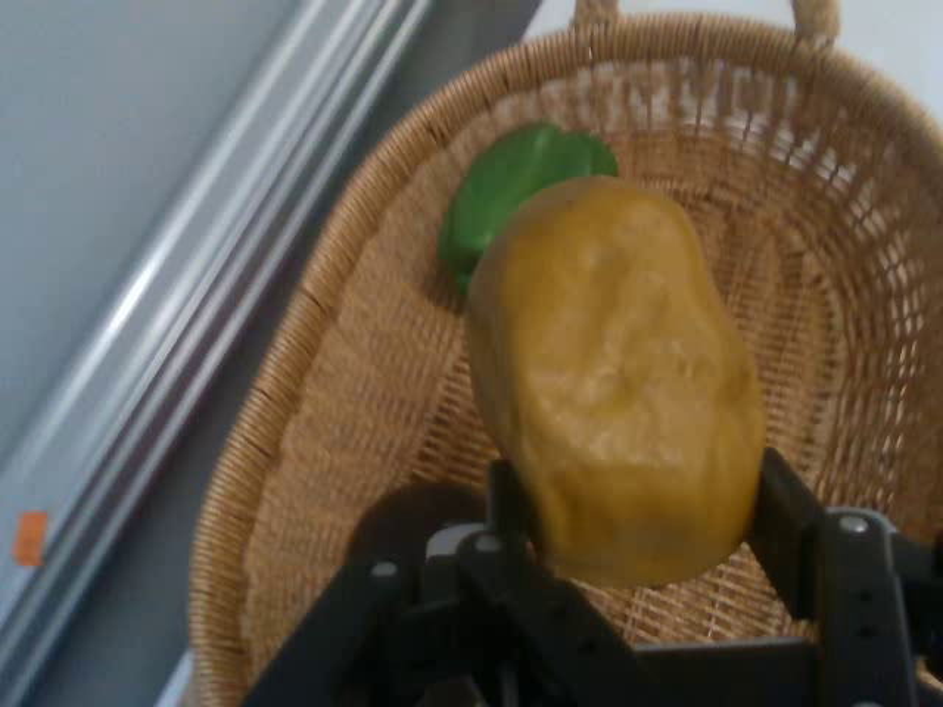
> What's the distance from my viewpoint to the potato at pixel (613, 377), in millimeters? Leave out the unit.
158
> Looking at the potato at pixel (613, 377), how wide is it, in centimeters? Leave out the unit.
5
